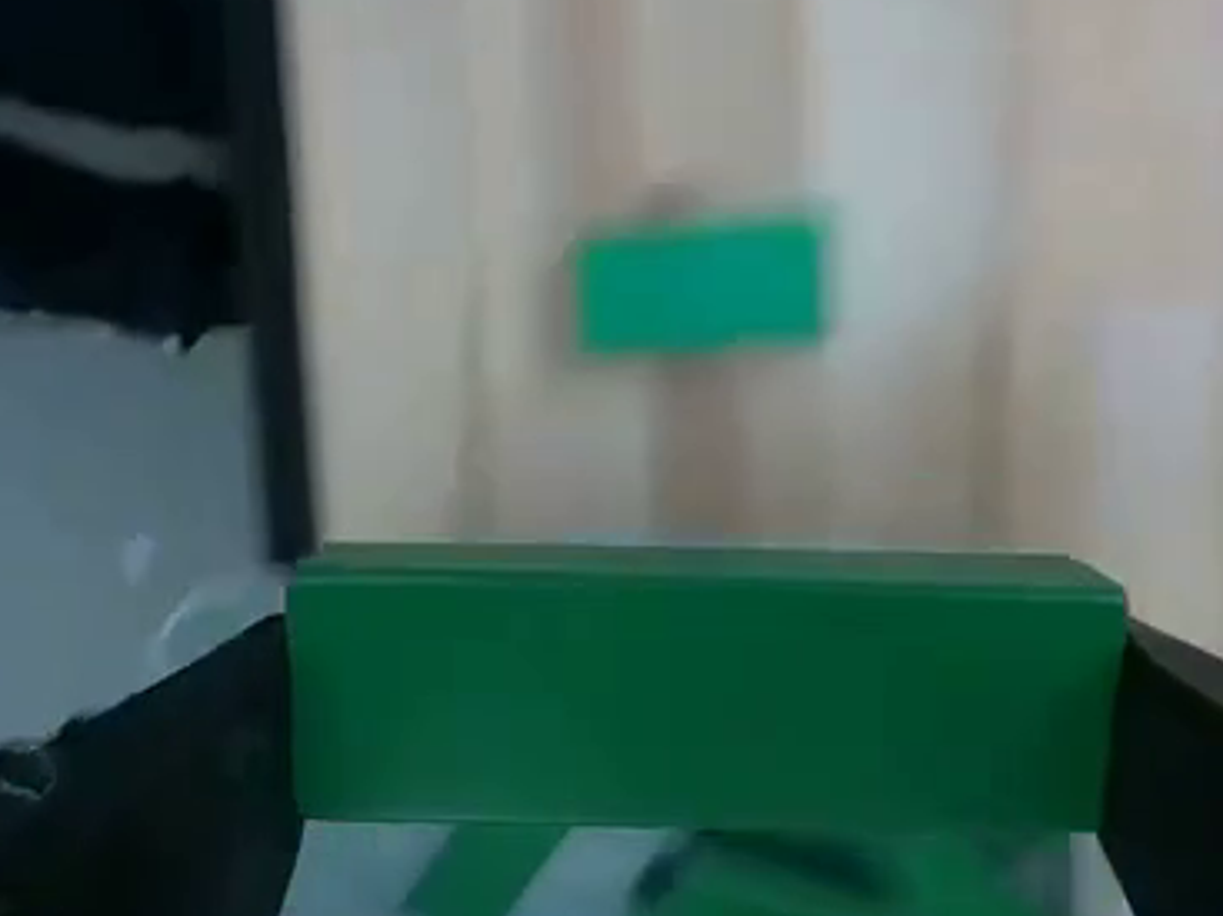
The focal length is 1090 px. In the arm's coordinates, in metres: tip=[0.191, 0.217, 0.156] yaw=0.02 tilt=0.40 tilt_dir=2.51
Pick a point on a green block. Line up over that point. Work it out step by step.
Green block: at (704, 684)
Going straight down, the gripper lands at: (715, 669)
Gap right in the picture ≈ 0.003 m
Gap up in the picture ≈ 0.003 m
Picture right, in the arm's axes = (cos(yaw), sin(yaw)) = (cos(0.02), sin(0.02)) = (1.000, 0.020)
Picture up, in the arm's axes = (-sin(yaw), cos(yaw)) = (-0.020, 1.000)
Move = gap right × picture right + gap up × picture up = 0.003 × (1.000, 0.020) + 0.003 × (-0.020, 1.000) = (0.003, 0.003) m
New position = tip + move = (0.191, 0.217) + (0.003, 0.003) = (0.194, 0.220) m
Distance to move = √(0.003² + 0.003²) = 0.004 m
Lined up before the move (within 0.02 m)? 0.004 < 0.02, so yes
